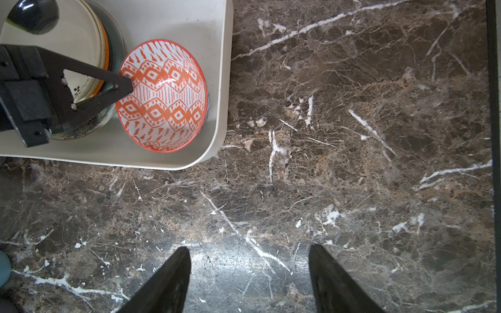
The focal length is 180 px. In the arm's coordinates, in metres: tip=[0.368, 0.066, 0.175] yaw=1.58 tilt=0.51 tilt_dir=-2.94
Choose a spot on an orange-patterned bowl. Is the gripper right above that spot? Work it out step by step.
Orange-patterned bowl: pixel (162, 113)
Spot straight below the gripper: (260, 196)
Offset right in the image ≈ -0.130 m
Offset up in the image ≈ 0.107 m
Image right, in the arm's axes = (cos(yaw), sin(yaw)) = (cos(1.58), sin(1.58)) = (-0.009, 1.000)
Image up, in the arm's axes = (-sin(yaw), cos(yaw)) = (-1.000, -0.009)
Move = offset right × image right + offset up × image up = -0.130 × (-0.009, 1.000) + 0.107 × (-1.000, -0.009) = (-0.106, -0.131) m
Goal = tip + move = (0.368, 0.066) + (-0.106, -0.131) = (0.262, -0.065) m
Length of the move = √((-0.106)² + (-0.131)²) = 0.169 m
Lined up (within 0.02 m)? 0.169 ≥ 0.02, so no
